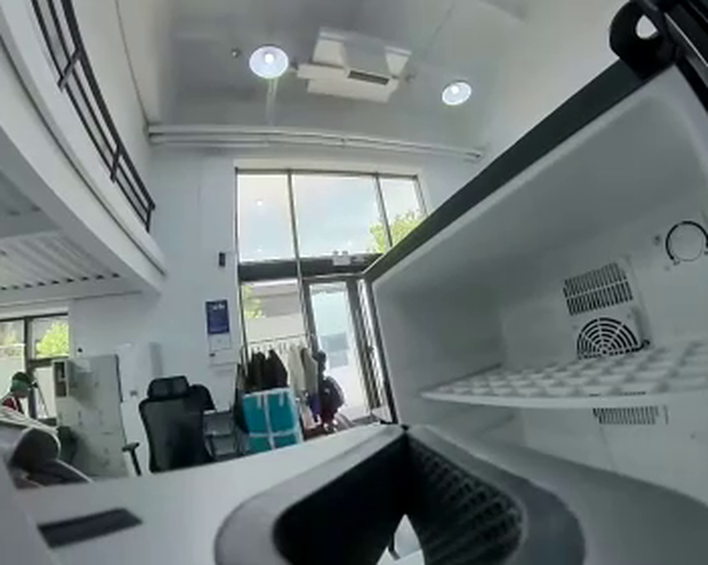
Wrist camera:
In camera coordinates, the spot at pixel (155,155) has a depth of 4.15 metres.
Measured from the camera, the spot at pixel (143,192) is 3.69 metres away.
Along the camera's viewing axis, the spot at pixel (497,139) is 4.74 metres out.
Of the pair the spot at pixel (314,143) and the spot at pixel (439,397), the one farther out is the spot at pixel (314,143).
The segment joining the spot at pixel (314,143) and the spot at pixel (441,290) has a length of 4.98 metres.
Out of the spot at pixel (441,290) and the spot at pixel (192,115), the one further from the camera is the spot at pixel (192,115).
